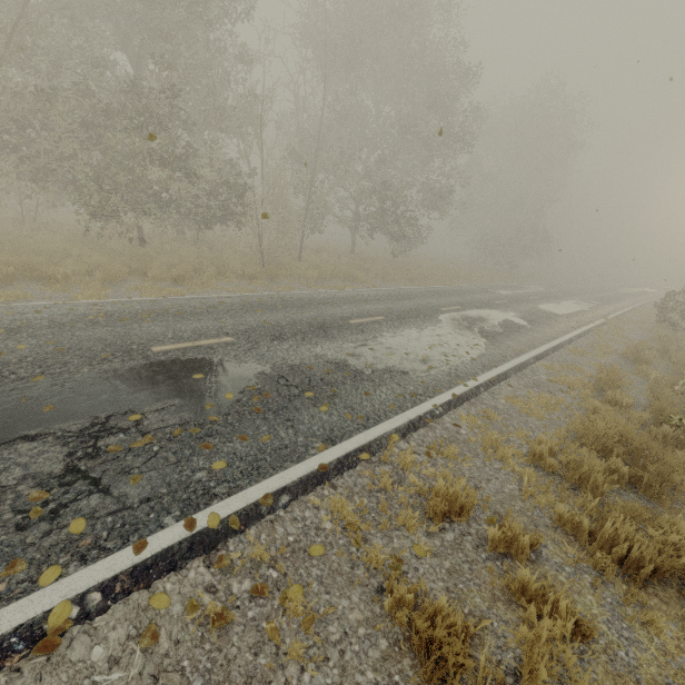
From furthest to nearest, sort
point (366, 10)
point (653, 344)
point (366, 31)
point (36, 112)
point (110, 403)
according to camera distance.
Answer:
1. point (366, 31)
2. point (366, 10)
3. point (653, 344)
4. point (36, 112)
5. point (110, 403)

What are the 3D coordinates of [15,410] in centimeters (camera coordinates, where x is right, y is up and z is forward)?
(-368, -77, 396)

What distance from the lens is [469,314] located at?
13.2m

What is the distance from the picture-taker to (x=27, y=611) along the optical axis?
7.49 ft

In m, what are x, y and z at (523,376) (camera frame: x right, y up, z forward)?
(4.26, -0.81, 8.43)

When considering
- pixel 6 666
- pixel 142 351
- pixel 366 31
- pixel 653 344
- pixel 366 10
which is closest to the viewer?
pixel 6 666

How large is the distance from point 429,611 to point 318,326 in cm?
664

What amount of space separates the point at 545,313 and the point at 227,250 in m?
15.8

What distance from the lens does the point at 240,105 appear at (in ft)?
47.5

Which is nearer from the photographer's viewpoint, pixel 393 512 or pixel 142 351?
pixel 393 512

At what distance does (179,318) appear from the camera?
25.4 feet

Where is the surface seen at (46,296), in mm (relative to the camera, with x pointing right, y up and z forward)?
(-7138, 1101, 8519)

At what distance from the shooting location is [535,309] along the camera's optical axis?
1665 cm

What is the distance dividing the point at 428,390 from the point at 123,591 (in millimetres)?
5126

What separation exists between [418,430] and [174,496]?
3423mm

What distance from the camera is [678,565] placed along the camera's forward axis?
11.0 feet

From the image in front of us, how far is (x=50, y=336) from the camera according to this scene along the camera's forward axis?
588 centimetres

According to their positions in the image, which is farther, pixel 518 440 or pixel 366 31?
pixel 366 31

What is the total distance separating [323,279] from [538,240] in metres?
29.5

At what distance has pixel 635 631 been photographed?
3014 millimetres

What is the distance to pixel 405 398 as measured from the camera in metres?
6.03

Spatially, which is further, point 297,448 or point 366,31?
point 366,31
